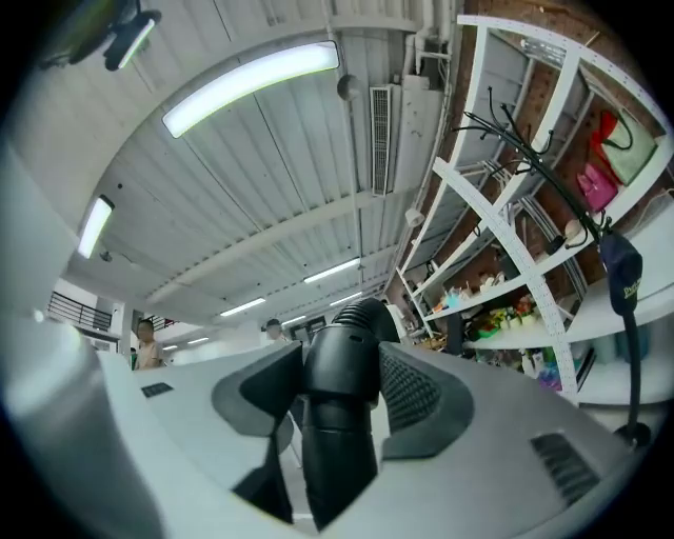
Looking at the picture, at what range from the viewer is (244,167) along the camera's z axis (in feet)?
4.70

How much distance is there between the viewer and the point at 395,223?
3357mm

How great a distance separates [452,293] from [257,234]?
2770 millimetres

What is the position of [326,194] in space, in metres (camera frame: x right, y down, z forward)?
(-0.147, -0.984, 2.150)

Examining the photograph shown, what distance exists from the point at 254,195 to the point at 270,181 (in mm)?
272

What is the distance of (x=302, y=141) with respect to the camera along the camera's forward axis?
1.43m

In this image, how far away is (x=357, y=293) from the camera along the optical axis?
19.239ft

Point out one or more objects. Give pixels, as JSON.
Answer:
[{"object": "black ribbed vacuum hose", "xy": [339, 346]}]

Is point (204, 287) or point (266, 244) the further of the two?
point (204, 287)

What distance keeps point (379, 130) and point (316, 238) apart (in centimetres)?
199.5

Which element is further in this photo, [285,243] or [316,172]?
[285,243]

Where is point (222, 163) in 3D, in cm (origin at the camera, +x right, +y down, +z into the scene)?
(-119.7, -104.3, 128.7)

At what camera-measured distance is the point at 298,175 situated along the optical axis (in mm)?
1758

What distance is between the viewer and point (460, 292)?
62.00 inches

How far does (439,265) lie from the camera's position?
1912 mm

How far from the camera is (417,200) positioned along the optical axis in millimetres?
2271

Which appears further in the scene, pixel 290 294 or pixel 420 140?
pixel 290 294

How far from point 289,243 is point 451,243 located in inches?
103.57
